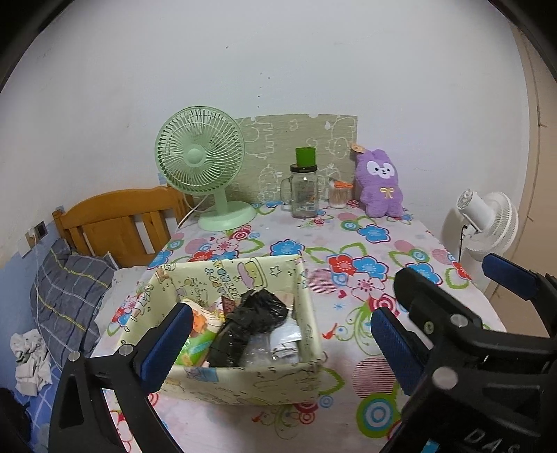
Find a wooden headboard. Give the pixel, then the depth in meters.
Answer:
(115, 223), 0.696 meters

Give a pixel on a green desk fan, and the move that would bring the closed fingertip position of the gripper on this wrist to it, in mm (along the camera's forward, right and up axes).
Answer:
[201,160], offset (276, -166, 210)

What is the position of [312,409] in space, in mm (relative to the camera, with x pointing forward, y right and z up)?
(178, 34, -177)

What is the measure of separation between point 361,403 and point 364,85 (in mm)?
740

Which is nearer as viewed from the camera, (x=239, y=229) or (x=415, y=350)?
(x=415, y=350)

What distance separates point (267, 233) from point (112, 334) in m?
0.399

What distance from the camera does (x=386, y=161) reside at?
553 millimetres

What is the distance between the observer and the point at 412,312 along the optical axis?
0.068 m

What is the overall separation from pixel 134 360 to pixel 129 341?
0.156 meters

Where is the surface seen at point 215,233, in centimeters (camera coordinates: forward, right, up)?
(53.2, -16.7, 2.6)

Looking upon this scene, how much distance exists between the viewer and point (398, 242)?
437 mm

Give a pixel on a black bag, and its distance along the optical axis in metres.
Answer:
[250,314], 0.195 metres

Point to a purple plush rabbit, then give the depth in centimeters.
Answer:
(379,183), 52.8 centimeters

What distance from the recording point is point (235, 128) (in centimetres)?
40.0

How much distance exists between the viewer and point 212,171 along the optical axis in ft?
1.410

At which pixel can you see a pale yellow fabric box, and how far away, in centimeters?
[240, 379], 13.8 centimeters

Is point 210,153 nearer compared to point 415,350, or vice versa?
point 415,350

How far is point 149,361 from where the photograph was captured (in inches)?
2.39

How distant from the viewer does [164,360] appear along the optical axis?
0.071m

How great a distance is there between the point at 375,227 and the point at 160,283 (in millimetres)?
482

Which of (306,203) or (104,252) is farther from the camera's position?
(104,252)

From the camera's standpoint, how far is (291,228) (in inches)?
20.62
